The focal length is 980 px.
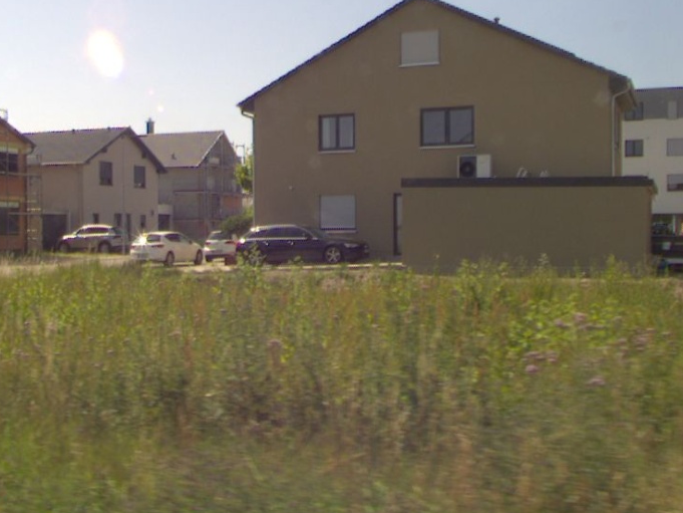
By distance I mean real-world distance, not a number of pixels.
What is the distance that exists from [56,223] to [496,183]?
114ft

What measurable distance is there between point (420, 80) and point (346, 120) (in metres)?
5.33

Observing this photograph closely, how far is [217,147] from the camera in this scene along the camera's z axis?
255 ft

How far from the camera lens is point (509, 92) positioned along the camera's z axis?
34711mm

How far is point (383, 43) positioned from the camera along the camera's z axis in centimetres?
3606

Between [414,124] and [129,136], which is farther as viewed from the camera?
[129,136]

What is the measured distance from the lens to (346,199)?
36680 mm

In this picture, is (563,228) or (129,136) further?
(129,136)

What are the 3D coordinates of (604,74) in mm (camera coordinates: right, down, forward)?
(8617, -5786, 33753)

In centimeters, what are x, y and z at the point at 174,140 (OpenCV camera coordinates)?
(-1362, -904, 7866)

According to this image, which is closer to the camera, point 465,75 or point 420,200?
point 420,200

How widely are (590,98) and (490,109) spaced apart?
3.24 metres

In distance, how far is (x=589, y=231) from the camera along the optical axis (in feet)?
93.0

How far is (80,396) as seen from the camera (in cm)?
627

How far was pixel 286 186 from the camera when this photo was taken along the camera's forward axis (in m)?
37.3

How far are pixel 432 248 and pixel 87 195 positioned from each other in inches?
1329

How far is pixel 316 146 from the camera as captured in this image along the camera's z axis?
3697cm

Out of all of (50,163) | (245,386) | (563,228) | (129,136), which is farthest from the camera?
(129,136)

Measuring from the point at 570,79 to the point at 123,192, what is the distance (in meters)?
27.9

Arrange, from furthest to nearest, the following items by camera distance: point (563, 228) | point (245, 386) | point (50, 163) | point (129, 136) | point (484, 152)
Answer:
point (129, 136)
point (50, 163)
point (484, 152)
point (563, 228)
point (245, 386)

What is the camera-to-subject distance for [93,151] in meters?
58.8

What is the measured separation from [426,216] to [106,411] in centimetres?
2359

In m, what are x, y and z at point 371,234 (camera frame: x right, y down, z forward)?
(1.02, -0.79, 36.34)
